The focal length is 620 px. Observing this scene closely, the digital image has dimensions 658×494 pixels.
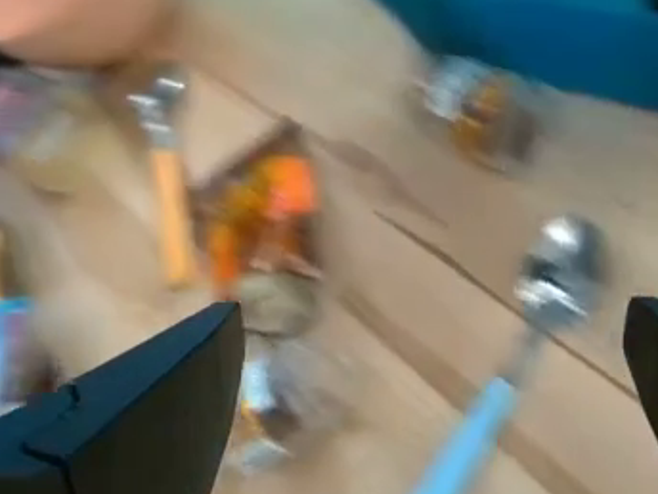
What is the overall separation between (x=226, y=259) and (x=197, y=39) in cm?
20.2

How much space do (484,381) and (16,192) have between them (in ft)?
1.233

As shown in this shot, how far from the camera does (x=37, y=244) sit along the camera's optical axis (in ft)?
1.403

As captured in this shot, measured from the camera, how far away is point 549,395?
8.88 inches

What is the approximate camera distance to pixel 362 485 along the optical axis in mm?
248

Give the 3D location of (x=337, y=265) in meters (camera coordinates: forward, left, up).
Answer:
(0.300, -0.005, -0.008)

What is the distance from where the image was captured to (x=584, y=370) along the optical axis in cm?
22.3

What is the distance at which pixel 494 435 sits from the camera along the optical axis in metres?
0.229

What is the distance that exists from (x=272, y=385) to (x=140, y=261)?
0.527ft

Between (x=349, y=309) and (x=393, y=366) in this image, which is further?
(x=349, y=309)

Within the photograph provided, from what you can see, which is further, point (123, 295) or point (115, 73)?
point (115, 73)

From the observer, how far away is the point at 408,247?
0.929 feet

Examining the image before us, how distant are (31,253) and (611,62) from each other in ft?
1.209

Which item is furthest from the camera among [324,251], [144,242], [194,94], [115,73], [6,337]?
[115,73]

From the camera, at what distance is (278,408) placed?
0.240 m

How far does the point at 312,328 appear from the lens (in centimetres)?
29.1

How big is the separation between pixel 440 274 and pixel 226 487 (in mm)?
131

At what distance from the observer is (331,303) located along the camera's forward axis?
29.2cm

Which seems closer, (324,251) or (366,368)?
(366,368)

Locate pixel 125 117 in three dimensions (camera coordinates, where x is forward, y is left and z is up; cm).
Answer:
(44.2, 13.9, 8.9)

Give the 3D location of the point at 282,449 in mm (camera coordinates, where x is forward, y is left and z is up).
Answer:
(247, 18, -78)

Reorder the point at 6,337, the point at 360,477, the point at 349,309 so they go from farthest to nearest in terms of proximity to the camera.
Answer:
the point at 6,337
the point at 349,309
the point at 360,477

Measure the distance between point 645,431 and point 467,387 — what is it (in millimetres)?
66
